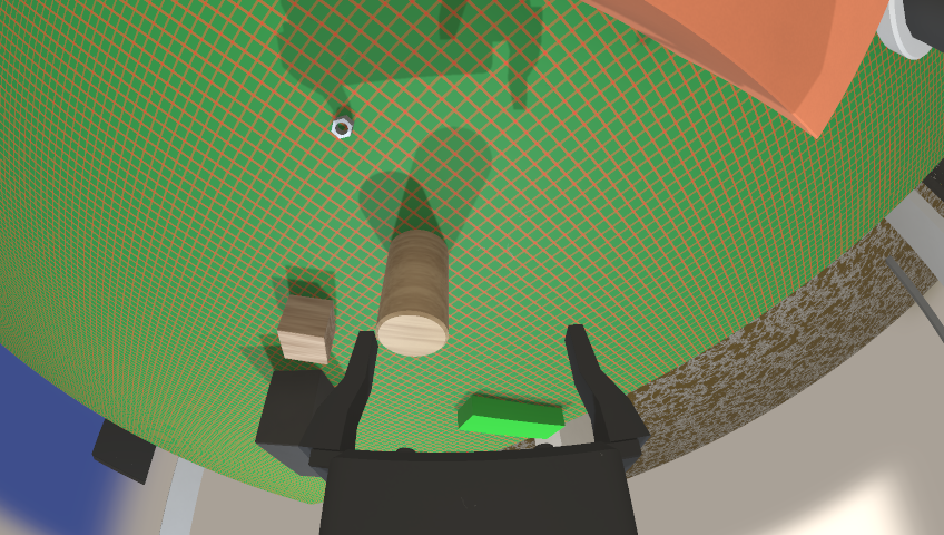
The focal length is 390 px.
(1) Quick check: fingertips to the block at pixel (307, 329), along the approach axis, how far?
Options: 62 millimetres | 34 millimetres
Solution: 62 millimetres
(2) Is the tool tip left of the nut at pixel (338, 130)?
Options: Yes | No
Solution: No
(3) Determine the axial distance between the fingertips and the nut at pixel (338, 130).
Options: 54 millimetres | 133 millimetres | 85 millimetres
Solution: 85 millimetres
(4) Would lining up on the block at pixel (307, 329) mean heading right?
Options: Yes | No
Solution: No
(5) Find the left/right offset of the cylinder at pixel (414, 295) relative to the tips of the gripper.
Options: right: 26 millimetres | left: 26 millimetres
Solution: left: 26 millimetres
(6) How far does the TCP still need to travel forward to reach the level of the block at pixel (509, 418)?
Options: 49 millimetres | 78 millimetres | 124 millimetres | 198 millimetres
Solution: 78 millimetres
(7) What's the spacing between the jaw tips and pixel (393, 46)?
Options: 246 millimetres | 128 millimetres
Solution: 128 millimetres
